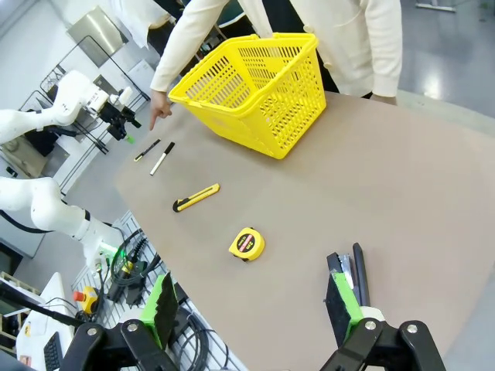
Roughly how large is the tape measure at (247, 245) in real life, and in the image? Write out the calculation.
Physical span ≈ 5.6 cm
Edge pixels: (240, 257), (257, 232)
Span in pixels = √((257 - 240)² + (257 - 232)²) = 30 px
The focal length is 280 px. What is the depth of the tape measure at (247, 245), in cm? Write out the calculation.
Distance from the camera = focal length × physical span / span in pixels = 280 × 5.6 / 30 = 52.3 cm
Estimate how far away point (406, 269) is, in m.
0.367
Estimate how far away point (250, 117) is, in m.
0.497
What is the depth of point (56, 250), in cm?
328.6
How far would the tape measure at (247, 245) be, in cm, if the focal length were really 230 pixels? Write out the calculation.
Distance from the camera = focal length × physical span / span in pixels = 230 × 5.6 / 30 = 42.9 cm
